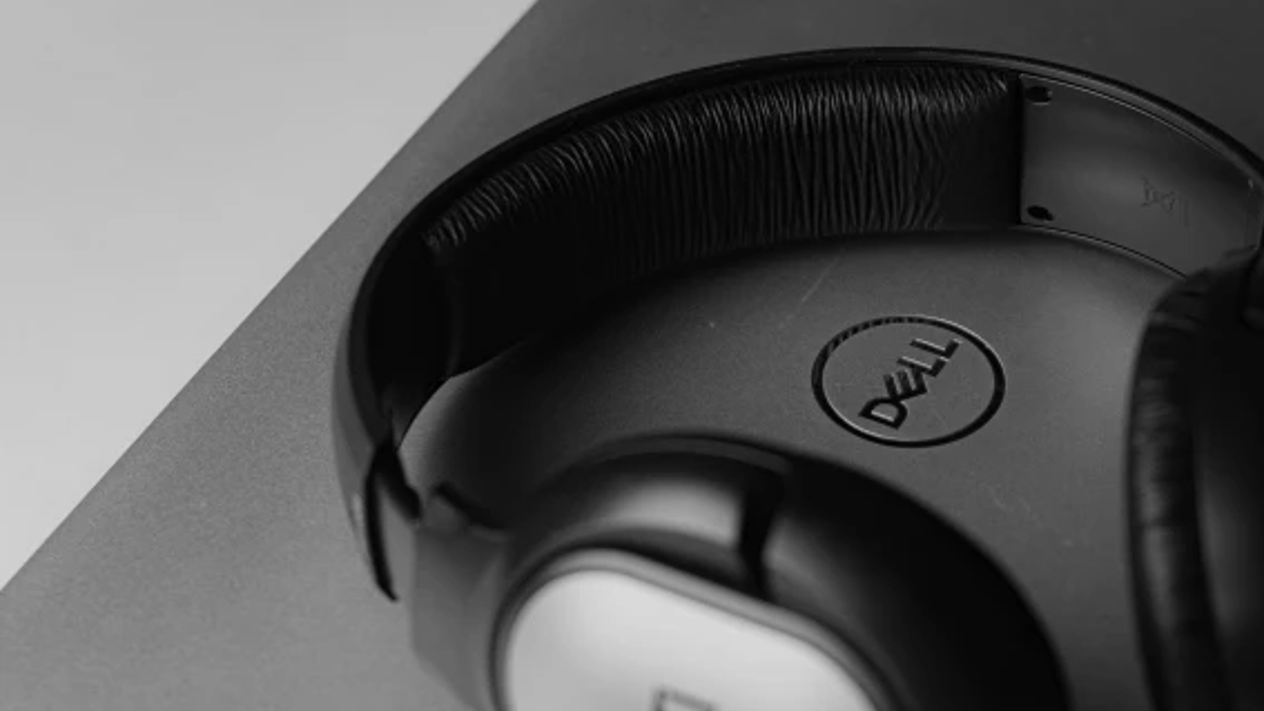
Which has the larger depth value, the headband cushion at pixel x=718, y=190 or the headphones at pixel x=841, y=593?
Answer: The more distant is the headband cushion.
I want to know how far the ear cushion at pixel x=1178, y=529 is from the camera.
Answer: Around 57 cm.
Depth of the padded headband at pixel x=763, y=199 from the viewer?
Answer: 71 cm.
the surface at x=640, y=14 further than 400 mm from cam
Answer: yes
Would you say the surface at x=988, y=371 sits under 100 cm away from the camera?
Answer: yes
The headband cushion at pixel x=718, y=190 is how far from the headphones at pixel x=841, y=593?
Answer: Best guess: 18 cm.
